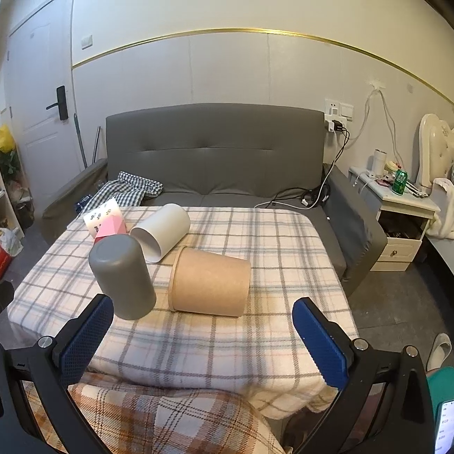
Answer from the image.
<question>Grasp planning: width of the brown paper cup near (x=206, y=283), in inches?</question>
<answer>3 inches</answer>
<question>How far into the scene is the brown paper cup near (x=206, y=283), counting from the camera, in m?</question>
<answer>0.23 metres</answer>
